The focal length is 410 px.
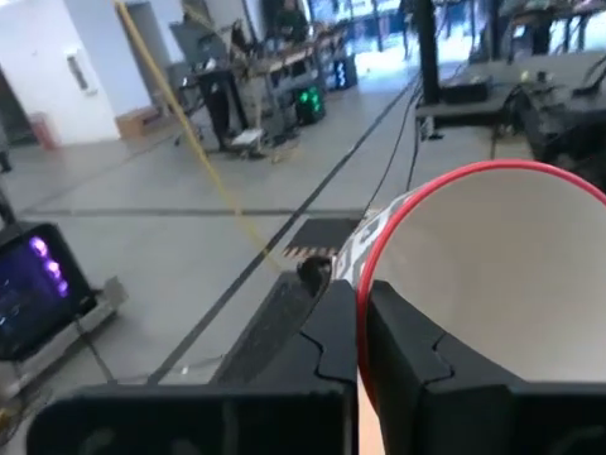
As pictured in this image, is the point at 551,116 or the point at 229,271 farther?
the point at 229,271

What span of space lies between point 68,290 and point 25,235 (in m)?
0.357

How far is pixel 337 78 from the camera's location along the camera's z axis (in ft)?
18.760

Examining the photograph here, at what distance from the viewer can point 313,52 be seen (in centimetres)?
542.6

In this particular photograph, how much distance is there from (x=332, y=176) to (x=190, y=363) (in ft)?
7.202

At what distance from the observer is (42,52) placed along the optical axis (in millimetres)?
5447

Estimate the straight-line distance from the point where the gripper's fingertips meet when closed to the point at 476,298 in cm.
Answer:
5.0

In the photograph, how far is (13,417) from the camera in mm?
1869

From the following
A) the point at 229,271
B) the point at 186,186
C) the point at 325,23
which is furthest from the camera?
the point at 325,23

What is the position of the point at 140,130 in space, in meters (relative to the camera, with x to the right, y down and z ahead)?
(-2.430, -1.450, 6.256)

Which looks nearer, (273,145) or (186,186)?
(186,186)

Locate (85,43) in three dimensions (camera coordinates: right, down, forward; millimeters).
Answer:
(-2853, -2411, 5483)

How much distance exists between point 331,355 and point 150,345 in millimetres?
2302

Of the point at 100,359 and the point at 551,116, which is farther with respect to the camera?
the point at 100,359

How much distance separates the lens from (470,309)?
0.135 m

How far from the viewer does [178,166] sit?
196.90 inches

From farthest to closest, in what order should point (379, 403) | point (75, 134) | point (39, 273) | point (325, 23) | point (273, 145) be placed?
point (75, 134)
point (325, 23)
point (273, 145)
point (39, 273)
point (379, 403)

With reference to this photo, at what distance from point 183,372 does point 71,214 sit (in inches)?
125.18

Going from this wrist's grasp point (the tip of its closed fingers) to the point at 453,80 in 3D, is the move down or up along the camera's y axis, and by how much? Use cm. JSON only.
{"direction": "up", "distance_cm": 44.1}

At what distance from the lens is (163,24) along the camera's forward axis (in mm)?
4869

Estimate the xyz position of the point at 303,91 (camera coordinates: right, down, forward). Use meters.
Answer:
(0.014, -1.728, 5.224)

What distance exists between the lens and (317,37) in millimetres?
5398

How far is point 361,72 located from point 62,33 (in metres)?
3.966

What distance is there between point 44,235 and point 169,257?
38.13 inches

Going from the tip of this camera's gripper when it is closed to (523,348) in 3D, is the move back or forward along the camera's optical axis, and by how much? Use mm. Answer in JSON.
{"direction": "forward", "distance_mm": 19}

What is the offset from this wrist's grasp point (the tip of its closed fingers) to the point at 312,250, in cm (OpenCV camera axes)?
(4.8, 12.8, 249.0)

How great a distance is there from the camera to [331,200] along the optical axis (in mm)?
3261
